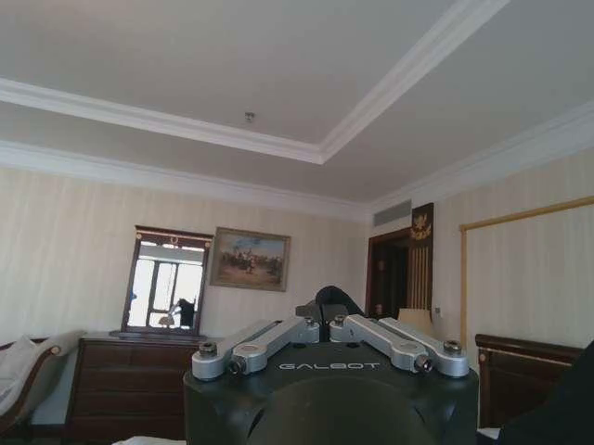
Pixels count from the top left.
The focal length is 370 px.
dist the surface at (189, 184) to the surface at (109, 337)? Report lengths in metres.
1.64
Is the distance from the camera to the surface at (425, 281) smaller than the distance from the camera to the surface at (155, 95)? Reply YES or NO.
NO
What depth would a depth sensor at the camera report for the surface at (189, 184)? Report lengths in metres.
3.80
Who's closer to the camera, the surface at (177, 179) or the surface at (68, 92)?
surface at (68, 92)
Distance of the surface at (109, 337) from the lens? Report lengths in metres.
2.99
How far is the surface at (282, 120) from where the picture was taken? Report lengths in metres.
2.76
